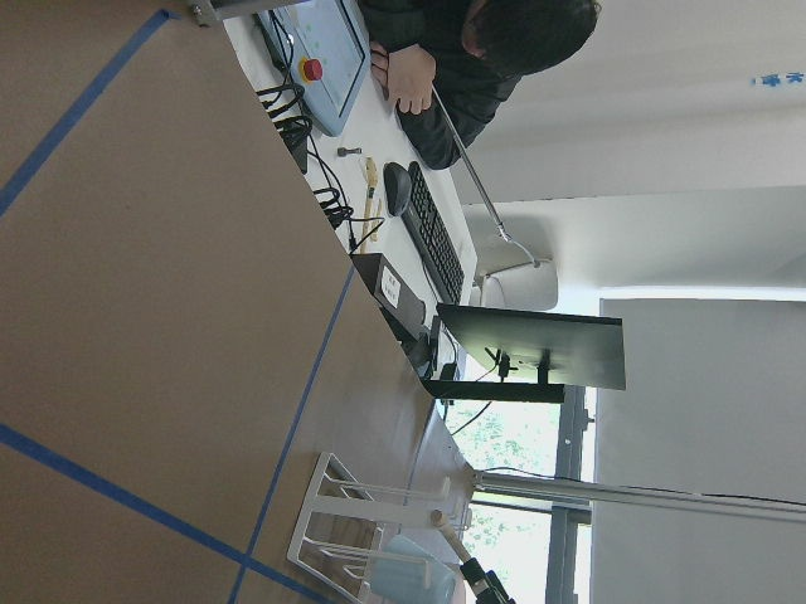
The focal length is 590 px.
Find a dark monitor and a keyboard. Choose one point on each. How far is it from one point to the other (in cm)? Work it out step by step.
Dark monitor: pixel (581, 349), depth ≈ 107.9 cm
Keyboard: pixel (423, 223), depth ≈ 133.3 cm
Gap across the image ≈ 38.8 cm
Depth gap = 133.3 - 107.9 = 25.4 cm
Total distance = √(gap across the image² + depth gap²) = √(38.8² + 25.4²) = 46.4 cm
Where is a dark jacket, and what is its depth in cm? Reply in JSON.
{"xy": [471, 88], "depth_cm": 132.1}
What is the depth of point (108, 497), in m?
0.445
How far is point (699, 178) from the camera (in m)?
2.140
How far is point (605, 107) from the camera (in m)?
2.329
